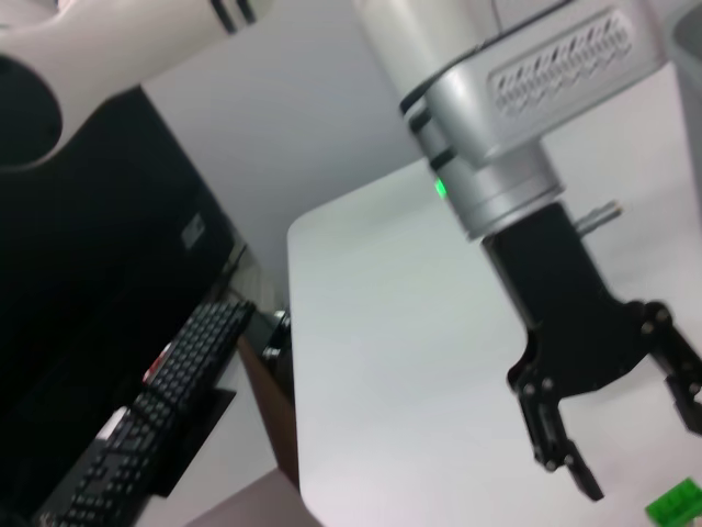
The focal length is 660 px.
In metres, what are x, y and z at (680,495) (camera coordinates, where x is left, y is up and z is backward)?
(-0.183, -0.129, -0.379)

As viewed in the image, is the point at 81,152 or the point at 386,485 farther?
the point at 81,152

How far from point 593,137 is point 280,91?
0.355 meters

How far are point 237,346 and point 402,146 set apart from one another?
0.393 m

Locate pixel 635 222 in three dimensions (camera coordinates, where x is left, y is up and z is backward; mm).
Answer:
(-229, 38, -552)

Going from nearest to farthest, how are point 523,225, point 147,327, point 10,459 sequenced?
point 523,225
point 10,459
point 147,327

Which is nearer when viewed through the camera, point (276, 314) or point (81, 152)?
point (81, 152)

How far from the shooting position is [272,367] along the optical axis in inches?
59.53

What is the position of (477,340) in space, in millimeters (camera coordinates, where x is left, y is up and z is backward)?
(-96, -59, -535)

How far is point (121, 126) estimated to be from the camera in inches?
32.74

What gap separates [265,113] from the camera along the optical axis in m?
0.800

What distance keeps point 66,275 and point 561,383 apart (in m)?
0.610

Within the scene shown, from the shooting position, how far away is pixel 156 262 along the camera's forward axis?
88.1 centimetres

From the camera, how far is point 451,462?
1.522 ft

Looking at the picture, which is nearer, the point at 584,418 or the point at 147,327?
the point at 584,418

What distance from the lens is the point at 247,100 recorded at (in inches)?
31.07

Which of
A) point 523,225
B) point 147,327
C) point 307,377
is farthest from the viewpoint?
point 147,327

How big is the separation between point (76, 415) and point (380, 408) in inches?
16.94

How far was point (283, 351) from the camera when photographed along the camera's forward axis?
1.541 metres

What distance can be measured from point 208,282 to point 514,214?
701 millimetres

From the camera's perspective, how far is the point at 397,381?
1.777ft

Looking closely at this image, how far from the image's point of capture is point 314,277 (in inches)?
27.65

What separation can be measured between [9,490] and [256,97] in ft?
1.664
